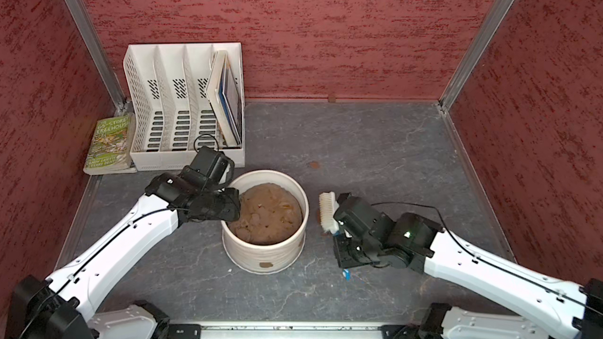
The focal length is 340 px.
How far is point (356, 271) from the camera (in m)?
0.863
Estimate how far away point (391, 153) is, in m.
1.094
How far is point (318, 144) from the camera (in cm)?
111.7
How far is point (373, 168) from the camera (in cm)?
106.1
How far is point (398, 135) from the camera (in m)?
1.150
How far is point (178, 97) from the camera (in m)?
1.160
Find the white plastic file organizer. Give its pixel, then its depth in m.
(171, 117), 1.176 m
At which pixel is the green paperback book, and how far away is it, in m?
(110, 151), 1.037 m
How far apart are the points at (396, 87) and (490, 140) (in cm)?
34.4
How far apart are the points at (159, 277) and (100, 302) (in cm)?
42.7
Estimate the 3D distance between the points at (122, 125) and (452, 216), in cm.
103.1
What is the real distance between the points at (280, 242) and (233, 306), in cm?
22.1
